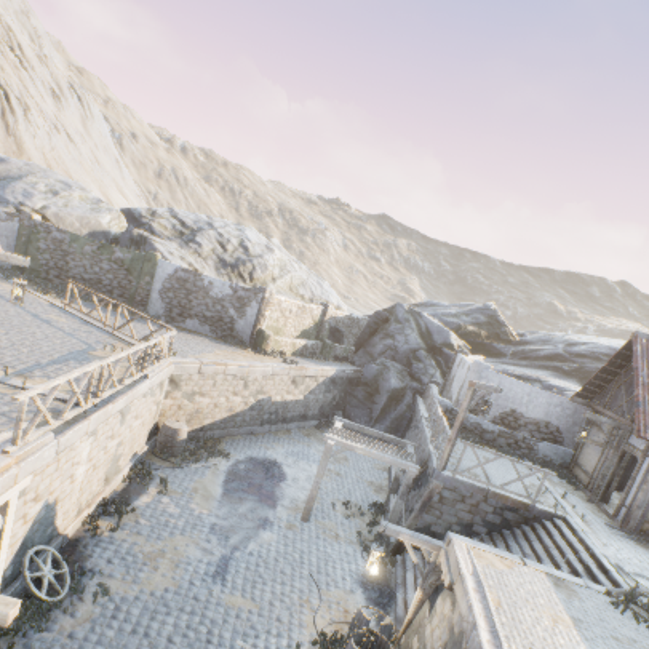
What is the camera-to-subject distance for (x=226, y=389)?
70.3 feet

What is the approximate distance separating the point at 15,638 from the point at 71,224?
24591mm

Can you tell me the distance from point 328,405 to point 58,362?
56.0ft

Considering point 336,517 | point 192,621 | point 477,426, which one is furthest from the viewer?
point 477,426

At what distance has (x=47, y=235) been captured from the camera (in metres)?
26.4

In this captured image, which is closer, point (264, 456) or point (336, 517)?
point (336, 517)

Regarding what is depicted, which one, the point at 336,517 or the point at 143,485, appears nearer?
the point at 143,485

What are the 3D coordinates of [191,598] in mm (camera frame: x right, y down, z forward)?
(-3071, 6322, 10903)

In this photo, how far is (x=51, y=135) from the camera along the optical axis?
58276mm

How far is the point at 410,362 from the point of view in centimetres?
3099

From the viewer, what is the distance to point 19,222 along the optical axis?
26.3 metres

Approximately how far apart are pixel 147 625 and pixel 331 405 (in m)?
20.3

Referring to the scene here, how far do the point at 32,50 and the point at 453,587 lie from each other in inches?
3790

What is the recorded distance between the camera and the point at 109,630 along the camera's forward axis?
9256 millimetres

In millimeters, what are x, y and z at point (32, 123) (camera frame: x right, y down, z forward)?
(-29708, -19819, 55112)

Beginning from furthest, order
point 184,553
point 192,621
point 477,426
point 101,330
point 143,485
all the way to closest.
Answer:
1. point 477,426
2. point 101,330
3. point 143,485
4. point 184,553
5. point 192,621

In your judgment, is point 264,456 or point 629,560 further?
point 264,456

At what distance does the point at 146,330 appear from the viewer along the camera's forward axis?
2315cm

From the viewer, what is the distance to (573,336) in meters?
40.3

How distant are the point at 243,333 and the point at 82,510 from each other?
15334 millimetres

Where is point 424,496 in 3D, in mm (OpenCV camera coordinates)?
(3146, 5478, 15533)

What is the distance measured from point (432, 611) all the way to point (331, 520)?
24.1ft

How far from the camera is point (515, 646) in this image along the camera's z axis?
7.42 metres
